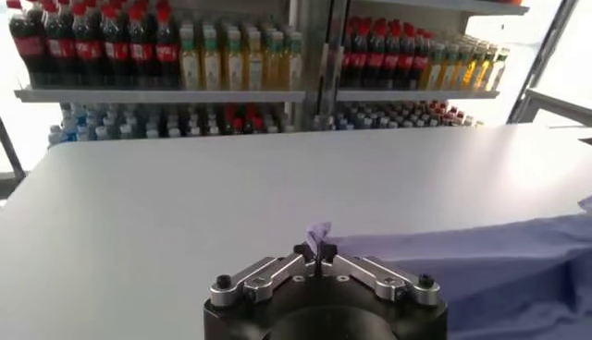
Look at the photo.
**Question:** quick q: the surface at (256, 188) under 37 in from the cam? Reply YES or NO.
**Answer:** YES.

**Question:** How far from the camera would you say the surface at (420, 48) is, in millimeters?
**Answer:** 1220 mm.

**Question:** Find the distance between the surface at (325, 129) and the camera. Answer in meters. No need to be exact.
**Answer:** 1.12 m.

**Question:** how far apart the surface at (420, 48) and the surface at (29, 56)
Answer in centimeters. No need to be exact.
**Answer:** 132 cm.

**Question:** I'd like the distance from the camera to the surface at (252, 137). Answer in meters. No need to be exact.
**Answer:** 0.60 m.

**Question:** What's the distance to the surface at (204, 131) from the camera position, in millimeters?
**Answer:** 1141 mm.

